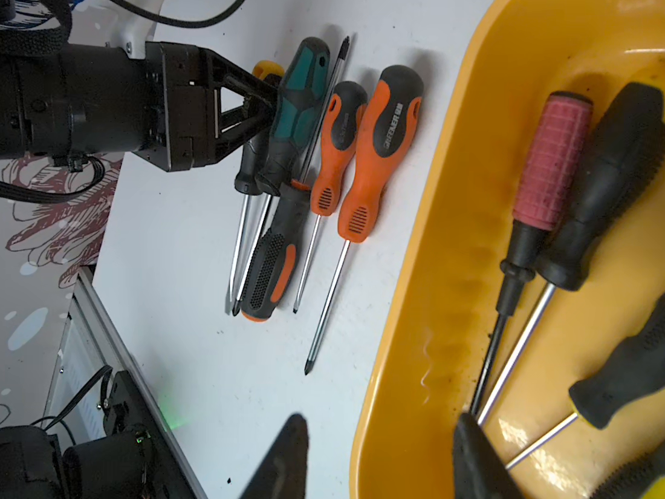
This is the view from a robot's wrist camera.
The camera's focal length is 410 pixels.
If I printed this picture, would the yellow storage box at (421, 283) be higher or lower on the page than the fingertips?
Higher
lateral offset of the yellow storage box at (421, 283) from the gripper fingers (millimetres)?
Right: 18 millimetres
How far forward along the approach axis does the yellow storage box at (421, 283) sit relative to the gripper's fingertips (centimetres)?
7 centimetres
